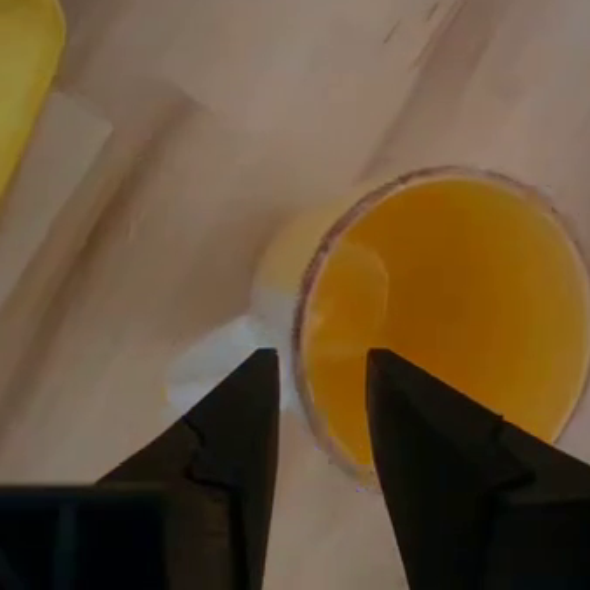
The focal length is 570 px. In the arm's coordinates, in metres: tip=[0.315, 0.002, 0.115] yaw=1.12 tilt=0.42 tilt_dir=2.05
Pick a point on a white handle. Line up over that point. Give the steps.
White handle: at (224, 348)
Where the gripper would land: (223, 326)
Error right in the image ≈ 0.001 m
Error up in the image ≈ -0.009 m
Image right, in the arm's axes = (cos(yaw), sin(yaw)) = (cos(1.12), sin(1.12)) = (0.436, 0.900)
Image up, in the arm's axes = (-sin(yaw), cos(yaw)) = (-0.900, 0.436)
Move = error right × image right + error up × image up = 0.001 × (0.436, 0.900) + (-0.009) × (-0.900, 0.436) = (0.009, -0.003) m
Target = tip + move = (0.315, 0.002) + (0.009, -0.003) = (0.324, -0.001) m
Length of the move = √(0.009² + (-0.003)²) = 0.009 m
Lined up before the move (within 0.02 m)? 0.009 < 0.02, so yes
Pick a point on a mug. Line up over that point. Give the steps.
Mug: at (430, 267)
Where the gripper would land: (223, 326)
Error right in the image ≈ 0.065 m
Error up in the image ≈ 0.022 m
Image right, in the arm's axes = (cos(yaw), sin(yaw)) = (cos(1.12), sin(1.12)) = (0.436, 0.900)
Image up, in the arm's axes = (-sin(yaw), cos(yaw)) = (-0.900, 0.436)
Move = error right × image right + error up × image up = 0.065 × (0.436, 0.900) + 0.022 × (-0.900, 0.436) = (0.009, 0.068) m
Target = tip + move = (0.315, 0.002) + (0.009, 0.068) = (0.324, 0.070) m
Length of the move = √(0.009² + 0.068²) = 0.069 m
Lined up before the move (within 0.02 m)? 0.069 ≥ 0.02, so no
